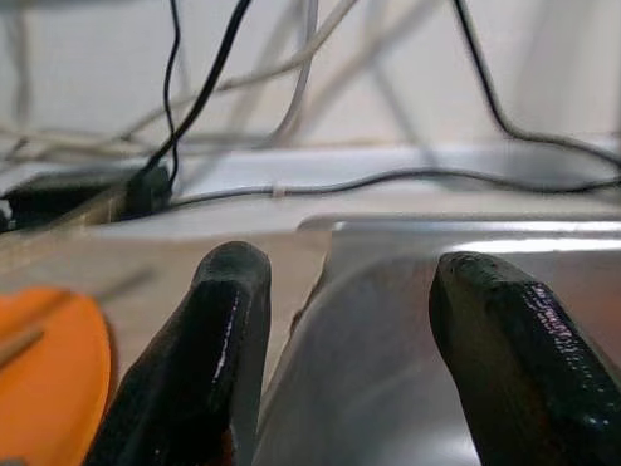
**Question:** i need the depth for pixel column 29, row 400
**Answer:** About 21.0 centimeters

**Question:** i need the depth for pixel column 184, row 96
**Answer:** About 43.9 centimeters

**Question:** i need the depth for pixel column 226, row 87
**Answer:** About 37.3 centimeters

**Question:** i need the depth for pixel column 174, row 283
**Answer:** About 29.9 centimeters

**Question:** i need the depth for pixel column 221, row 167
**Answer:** About 45.5 centimeters

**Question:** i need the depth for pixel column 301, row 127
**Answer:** About 43.4 centimeters

